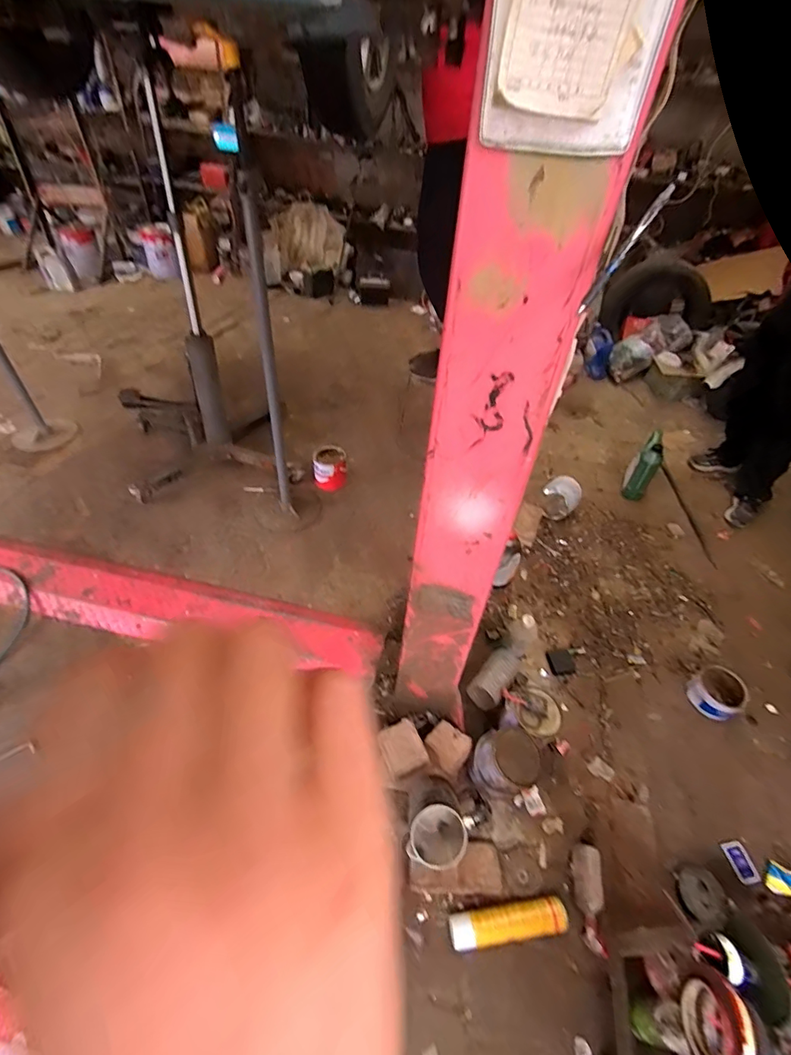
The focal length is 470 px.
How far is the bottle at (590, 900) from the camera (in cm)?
120.1
